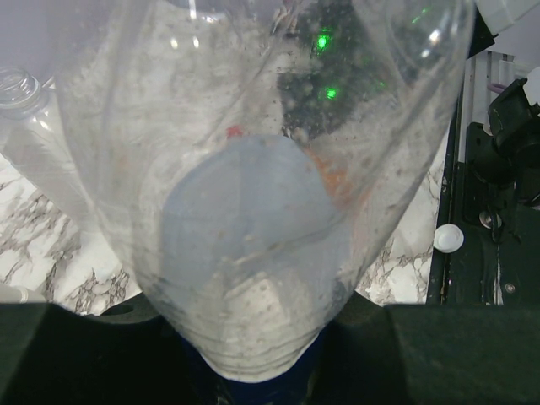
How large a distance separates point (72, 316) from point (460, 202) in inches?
21.45

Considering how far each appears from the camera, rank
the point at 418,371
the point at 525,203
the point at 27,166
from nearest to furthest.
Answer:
the point at 418,371
the point at 27,166
the point at 525,203

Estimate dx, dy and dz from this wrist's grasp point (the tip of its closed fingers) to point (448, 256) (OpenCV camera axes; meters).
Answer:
(0.248, 0.050, 0.302)

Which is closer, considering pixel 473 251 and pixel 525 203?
pixel 473 251

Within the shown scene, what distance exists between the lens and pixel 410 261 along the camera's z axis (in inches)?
17.59

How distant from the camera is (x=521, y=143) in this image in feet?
1.329

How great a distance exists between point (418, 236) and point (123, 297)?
15.96 inches

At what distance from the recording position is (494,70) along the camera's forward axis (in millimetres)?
635

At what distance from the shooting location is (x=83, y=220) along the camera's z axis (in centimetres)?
43.5

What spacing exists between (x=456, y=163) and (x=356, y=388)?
0.583 meters

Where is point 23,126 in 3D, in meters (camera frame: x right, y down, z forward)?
(-0.230, -0.074, 0.301)

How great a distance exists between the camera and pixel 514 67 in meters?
0.640

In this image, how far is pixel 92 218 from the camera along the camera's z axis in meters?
0.430

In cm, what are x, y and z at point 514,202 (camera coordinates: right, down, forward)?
(36.0, -0.5, 48.8)

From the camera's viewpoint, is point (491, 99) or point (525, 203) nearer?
point (525, 203)

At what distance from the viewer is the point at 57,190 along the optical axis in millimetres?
370

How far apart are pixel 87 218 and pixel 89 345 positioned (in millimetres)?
456

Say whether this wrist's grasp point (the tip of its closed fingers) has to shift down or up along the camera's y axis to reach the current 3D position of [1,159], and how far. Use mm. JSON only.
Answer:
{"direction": "up", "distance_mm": 95}

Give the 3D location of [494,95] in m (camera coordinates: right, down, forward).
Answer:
(0.407, -0.204, 0.602)

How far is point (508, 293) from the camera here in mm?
423

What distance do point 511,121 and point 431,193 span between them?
5.46 inches

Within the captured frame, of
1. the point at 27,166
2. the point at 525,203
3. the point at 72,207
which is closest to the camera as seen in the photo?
the point at 27,166

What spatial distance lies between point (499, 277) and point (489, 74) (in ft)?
1.368

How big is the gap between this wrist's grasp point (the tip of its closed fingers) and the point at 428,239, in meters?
0.387

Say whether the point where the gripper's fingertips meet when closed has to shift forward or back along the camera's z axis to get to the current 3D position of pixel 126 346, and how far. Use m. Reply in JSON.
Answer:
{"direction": "back", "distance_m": 0.118}

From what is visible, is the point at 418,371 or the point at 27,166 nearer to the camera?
the point at 418,371

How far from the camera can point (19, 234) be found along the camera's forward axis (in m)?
0.459
